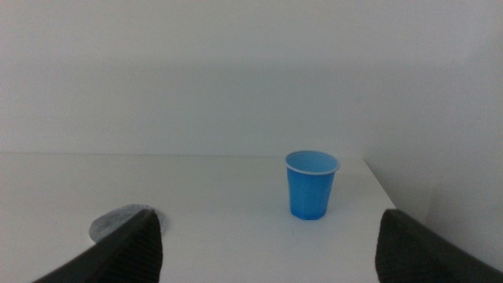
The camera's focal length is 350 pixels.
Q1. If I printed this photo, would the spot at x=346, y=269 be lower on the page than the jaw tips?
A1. Yes

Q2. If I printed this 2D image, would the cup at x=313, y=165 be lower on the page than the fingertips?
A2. No

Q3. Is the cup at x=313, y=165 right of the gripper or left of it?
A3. Right

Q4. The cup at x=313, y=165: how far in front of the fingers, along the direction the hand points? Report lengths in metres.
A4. 0.354 m

